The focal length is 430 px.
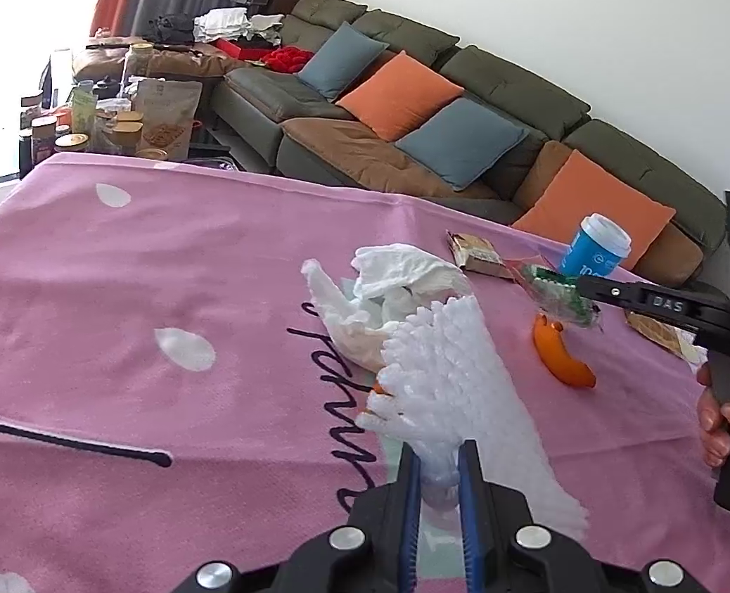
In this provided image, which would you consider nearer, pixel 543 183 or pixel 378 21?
pixel 543 183

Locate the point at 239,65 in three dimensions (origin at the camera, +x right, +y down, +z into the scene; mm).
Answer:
(-720, -1253, 2044)

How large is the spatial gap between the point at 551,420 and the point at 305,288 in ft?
0.58

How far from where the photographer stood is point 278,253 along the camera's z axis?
0.965 feet

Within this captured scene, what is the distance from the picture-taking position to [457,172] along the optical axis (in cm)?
152.1

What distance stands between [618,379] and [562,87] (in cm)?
175.1

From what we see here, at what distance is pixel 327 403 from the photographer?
20.8 cm

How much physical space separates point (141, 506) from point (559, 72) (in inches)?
80.04

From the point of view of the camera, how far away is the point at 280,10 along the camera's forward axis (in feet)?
9.14

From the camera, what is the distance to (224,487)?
0.515ft

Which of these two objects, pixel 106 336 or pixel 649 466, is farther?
pixel 649 466

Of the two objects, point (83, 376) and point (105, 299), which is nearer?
point (83, 376)

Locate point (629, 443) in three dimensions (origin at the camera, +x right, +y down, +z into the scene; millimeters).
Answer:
(185, 102, 252)

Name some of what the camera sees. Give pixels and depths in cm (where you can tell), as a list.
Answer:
- white foam fruit net (453, 375)
- pink tablecloth (150, 284): 23.1 cm

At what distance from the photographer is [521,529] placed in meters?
0.07

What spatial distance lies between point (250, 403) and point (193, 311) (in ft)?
0.22

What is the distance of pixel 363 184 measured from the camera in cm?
134.1

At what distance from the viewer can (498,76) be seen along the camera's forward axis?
1.66 meters
